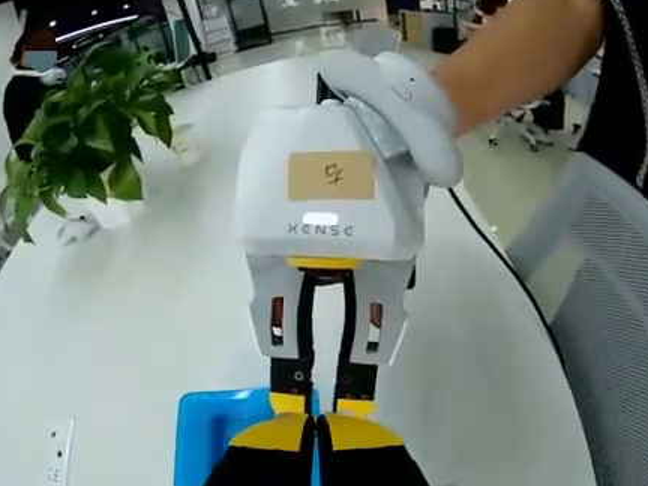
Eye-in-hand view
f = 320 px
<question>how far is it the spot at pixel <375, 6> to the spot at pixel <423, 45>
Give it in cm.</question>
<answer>Approximately 131 cm.</answer>
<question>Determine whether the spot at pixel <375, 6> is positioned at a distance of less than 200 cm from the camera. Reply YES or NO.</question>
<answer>NO.</answer>
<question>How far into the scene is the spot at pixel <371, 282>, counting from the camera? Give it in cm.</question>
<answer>Approximately 16 cm.</answer>
